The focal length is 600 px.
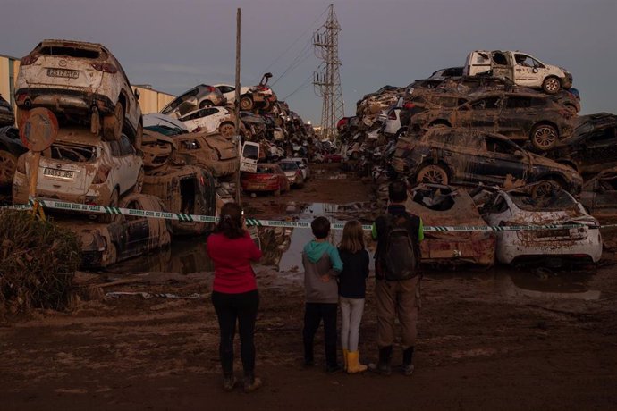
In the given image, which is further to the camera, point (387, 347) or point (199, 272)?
point (199, 272)

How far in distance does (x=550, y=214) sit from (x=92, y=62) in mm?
9040

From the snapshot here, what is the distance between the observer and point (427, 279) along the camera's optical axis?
1004 centimetres

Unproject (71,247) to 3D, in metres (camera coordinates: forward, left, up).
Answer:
(7.18, 2.86, -0.50)

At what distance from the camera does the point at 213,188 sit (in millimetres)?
14875

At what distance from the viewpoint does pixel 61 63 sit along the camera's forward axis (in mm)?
11344

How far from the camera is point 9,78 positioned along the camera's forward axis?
80.8ft

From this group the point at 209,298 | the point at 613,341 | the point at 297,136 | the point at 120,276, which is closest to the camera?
the point at 613,341

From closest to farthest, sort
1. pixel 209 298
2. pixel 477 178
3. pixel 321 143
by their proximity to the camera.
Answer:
pixel 209 298 < pixel 477 178 < pixel 321 143

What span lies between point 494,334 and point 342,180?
26.8m

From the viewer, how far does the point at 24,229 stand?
690 centimetres

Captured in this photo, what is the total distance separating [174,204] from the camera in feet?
46.1

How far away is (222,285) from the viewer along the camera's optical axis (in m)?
4.76

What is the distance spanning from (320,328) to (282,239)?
7.64 meters

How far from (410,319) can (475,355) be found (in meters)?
1.01

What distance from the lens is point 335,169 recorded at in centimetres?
4238

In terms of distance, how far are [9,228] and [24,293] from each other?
0.77 metres

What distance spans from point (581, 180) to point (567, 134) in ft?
15.4

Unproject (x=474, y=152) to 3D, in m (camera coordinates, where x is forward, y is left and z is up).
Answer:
(17.25, -4.80, 1.54)

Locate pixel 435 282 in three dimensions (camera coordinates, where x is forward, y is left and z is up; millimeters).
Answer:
(9742, -2084, -1265)

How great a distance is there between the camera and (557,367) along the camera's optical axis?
5.43 m

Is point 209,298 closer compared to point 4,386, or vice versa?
point 4,386

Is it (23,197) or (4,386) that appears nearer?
(4,386)
